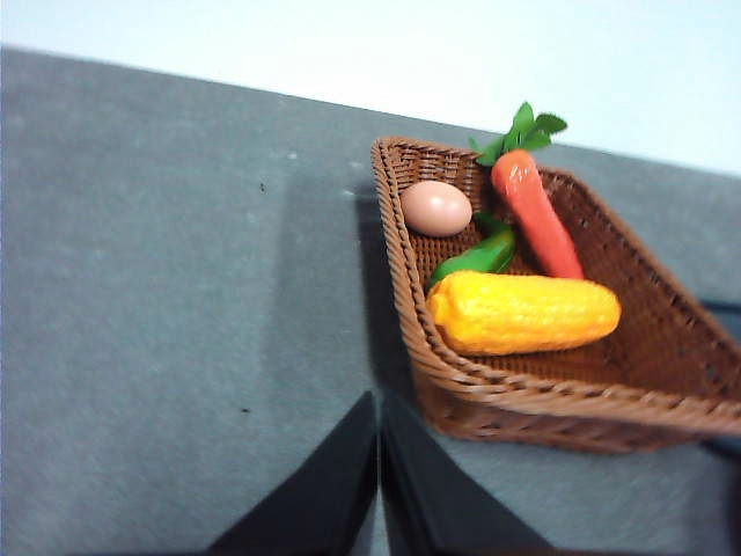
From the TCP, which is closer: the yellow-orange corn at <523, 313> or the brown wicker basket at <400, 272>? Use a full sentence. -> Of the brown wicker basket at <400, 272> and the yellow-orange corn at <523, 313>, the fingertips are closer to the brown wicker basket.
Test item: indicate whether the red-orange carrot at <535, 214> is located left or right of the gripper. Use a full sentence. -> Measured against the claw, the red-orange carrot at <535, 214> lies right.
How far laterally do the gripper fingers have to travel to be aligned with the pinkish-tan egg at <437, 210>? Use a full sentence. -> In the left-right direction, the pinkish-tan egg at <437, 210> is displaced from the claw by 0.04 metres right.
How much farther forward along the approach axis is the red-orange carrot at <535, 214> than the fingertips? Use a full sentence. -> Moving straight along its axis, the tool tip reaches the level of the red-orange carrot at <535, 214> after 0.31 metres.
How far away along the pointing direction is the pinkish-tan egg at <437, 210> from the gripper fingertips? Use a full sentence. -> To be level with the pinkish-tan egg at <437, 210>, the gripper must still advance 0.30 metres.
